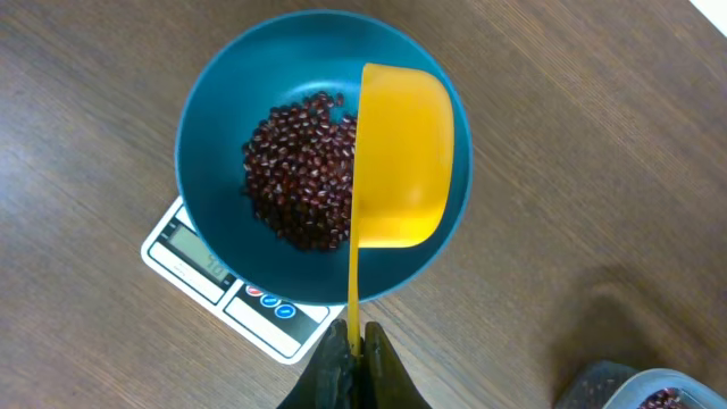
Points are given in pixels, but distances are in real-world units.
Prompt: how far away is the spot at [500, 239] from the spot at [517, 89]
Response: ~135 mm

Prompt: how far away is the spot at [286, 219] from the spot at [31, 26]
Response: ~256 mm

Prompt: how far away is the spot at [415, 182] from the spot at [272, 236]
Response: ~172 mm

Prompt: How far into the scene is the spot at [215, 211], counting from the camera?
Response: ~225 mm

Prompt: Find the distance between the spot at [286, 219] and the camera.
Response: ~264 mm

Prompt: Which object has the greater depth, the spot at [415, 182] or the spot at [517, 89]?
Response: The spot at [517, 89]

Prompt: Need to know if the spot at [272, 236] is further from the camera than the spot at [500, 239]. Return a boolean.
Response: False

